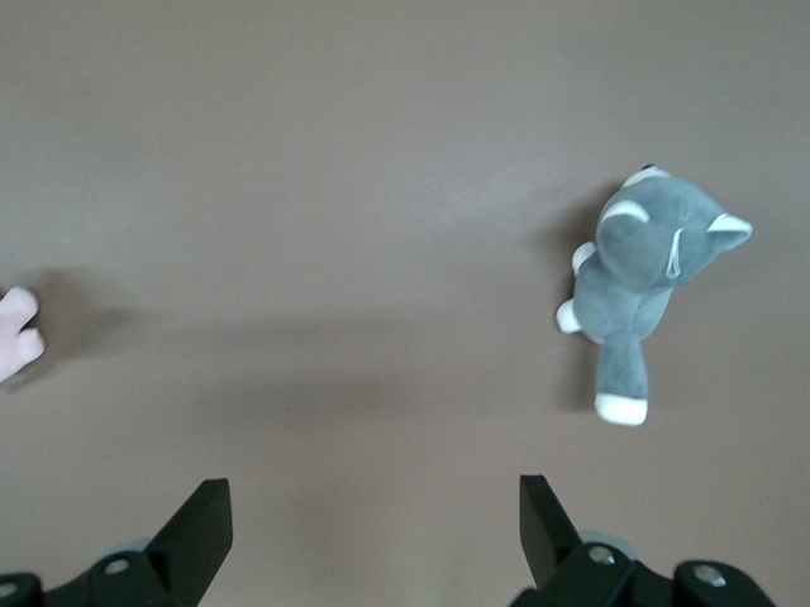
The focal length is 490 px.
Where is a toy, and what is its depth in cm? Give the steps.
Position in the image: (20, 347)
Opposite edges: (22, 288), (22, 367)
Size in pixels = 367 - 288 = 79 px
Actual size ≈ 9.9 cm
Depth = focal length * actual size / size in pixels = 490 * 9.9 / 79 = 61.4 cm
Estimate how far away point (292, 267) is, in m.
0.616
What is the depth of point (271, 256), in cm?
61.4
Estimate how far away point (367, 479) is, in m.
0.650
